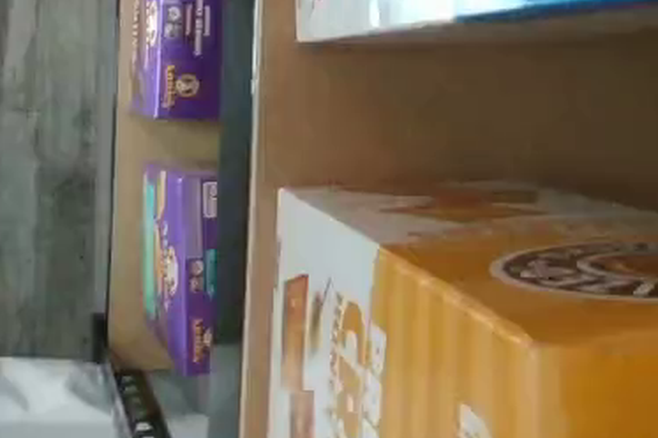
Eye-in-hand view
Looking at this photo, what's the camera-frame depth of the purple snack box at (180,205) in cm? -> 76
